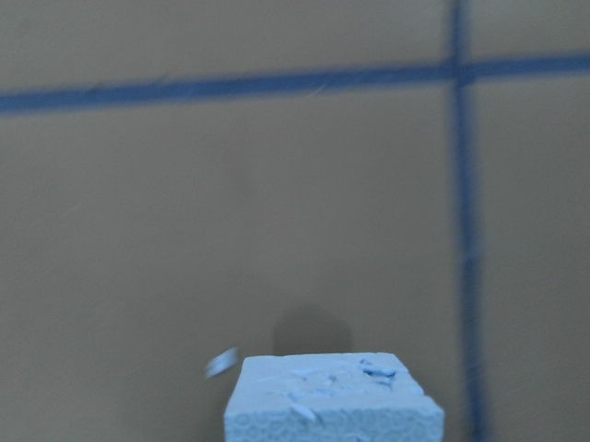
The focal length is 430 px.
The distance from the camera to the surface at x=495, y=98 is 19.9 centimeters.
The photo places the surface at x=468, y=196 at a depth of 19.8 centimeters.
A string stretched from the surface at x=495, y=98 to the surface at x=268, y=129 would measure 10.6 centimeters.
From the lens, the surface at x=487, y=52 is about 19.9 centimeters away.
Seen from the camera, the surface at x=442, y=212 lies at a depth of 19.6 centimeters.
